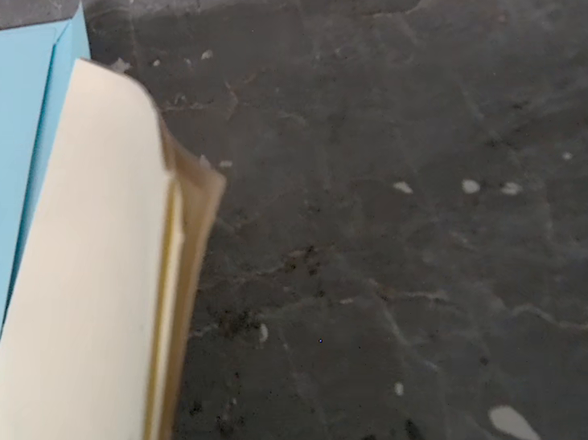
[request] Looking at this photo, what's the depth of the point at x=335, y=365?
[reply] 135 mm.
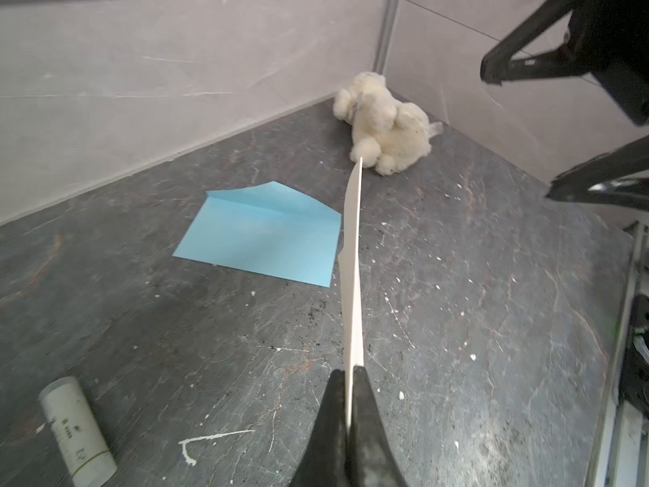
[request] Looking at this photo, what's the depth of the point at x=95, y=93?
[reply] 404 mm.
